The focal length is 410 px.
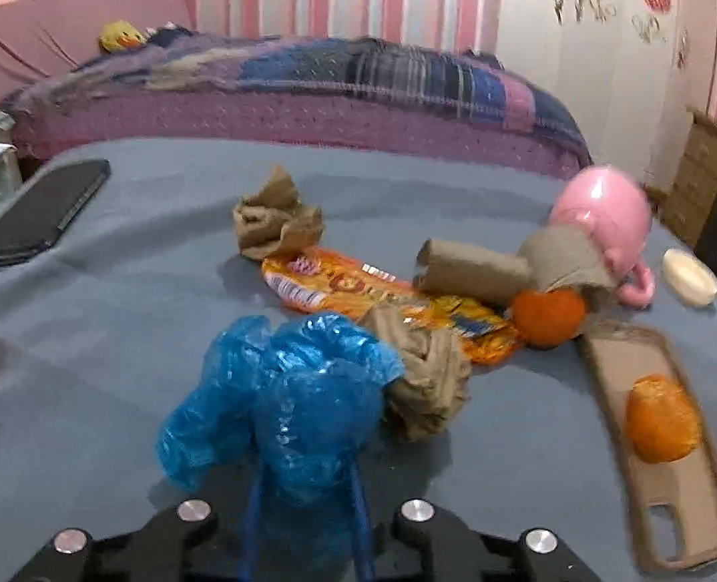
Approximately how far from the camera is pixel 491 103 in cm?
99.4

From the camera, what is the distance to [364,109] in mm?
1052

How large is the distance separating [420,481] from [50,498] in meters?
0.142

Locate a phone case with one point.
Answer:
(683, 528)

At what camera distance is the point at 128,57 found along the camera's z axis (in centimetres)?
149.8

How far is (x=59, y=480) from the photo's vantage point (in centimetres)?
11.4

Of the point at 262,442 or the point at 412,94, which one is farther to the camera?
the point at 412,94

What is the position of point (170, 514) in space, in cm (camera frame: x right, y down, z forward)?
(-3.6, 4.4, 6.6)

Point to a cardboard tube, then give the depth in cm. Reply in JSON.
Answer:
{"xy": [469, 268], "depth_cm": 20.1}

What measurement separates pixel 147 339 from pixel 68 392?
0.048m

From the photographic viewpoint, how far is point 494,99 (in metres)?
0.995

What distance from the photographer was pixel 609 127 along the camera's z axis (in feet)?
6.877

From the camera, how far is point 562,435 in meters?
0.161

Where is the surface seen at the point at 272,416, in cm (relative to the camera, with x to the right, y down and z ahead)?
(-2.2, 3.2, 10.0)

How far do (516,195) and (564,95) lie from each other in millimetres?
2355

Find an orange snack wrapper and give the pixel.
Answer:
(368, 295)

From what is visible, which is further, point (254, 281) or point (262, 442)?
point (254, 281)

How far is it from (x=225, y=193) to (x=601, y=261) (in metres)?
0.262

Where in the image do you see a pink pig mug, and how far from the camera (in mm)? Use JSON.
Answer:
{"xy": [601, 215], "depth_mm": 232}

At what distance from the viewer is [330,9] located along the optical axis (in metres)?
2.475

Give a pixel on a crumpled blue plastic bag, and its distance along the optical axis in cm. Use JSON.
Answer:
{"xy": [289, 382], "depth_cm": 10.3}

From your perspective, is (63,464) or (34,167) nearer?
(63,464)
